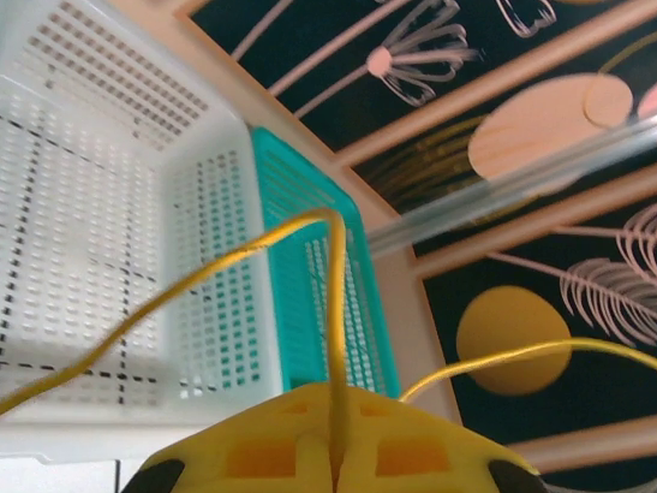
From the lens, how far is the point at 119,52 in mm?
419

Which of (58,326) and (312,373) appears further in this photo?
(312,373)

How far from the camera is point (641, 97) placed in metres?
0.727

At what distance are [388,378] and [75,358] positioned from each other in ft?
1.276

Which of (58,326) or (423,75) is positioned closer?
(58,326)

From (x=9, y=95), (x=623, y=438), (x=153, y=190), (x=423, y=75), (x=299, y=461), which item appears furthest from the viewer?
(x=623, y=438)

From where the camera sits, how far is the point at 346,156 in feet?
2.435

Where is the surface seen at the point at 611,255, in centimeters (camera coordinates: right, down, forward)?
(44.8, 1.4, 75.5)

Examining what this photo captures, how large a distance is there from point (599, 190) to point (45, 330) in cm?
81.4

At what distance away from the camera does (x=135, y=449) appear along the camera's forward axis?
270 millimetres

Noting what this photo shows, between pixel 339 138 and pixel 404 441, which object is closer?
pixel 404 441

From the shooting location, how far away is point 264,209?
489 millimetres

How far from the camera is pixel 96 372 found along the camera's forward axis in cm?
37.3

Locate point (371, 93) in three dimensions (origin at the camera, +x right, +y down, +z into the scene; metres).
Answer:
(0.058, -0.205, 0.631)

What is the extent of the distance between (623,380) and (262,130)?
2.038ft

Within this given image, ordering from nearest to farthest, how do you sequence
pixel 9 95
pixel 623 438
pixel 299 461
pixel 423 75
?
pixel 299 461 < pixel 9 95 < pixel 423 75 < pixel 623 438

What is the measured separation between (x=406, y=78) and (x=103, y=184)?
394mm

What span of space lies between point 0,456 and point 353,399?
0.691ft

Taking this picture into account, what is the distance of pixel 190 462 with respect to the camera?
6.4 cm

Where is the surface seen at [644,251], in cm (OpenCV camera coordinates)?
(48.5, 0.8, 73.2)

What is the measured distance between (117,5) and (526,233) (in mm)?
707

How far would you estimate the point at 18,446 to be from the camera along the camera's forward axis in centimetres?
21.8

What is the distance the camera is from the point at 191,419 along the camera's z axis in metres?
0.411
